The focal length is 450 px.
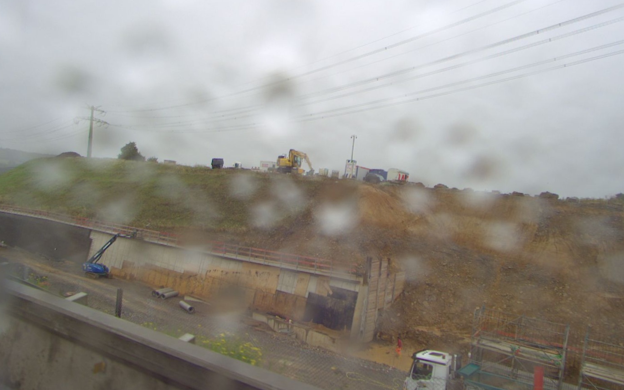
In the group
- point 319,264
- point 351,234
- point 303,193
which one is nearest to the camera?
point 319,264

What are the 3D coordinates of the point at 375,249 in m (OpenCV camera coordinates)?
(6.44, 5.39, 46.20)

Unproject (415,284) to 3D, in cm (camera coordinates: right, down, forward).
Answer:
(1075, 895, 4712)

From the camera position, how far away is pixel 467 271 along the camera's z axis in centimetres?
4900

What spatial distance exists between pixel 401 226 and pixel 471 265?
8470 millimetres

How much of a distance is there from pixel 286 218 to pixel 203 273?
1143cm

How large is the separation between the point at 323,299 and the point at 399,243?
12.8 metres

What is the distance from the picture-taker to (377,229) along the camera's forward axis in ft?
161

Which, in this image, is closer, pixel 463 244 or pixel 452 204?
pixel 463 244

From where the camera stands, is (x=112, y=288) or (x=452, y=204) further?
(x=452, y=204)

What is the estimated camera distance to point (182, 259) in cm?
5184

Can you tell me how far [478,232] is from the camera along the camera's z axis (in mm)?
53950

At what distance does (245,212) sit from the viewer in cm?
5801

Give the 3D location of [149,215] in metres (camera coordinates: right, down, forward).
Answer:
(-24.18, 2.94, 65.53)

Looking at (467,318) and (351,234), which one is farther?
(351,234)

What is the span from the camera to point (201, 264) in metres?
49.7

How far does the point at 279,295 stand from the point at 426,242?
19.1m

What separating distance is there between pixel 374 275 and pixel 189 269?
21847 millimetres

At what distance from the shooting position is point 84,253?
211 ft

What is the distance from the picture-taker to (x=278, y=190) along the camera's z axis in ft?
201

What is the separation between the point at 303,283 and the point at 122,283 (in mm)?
24656

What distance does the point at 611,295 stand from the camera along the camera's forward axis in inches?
1719

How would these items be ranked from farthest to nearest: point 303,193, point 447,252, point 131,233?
point 131,233, point 303,193, point 447,252
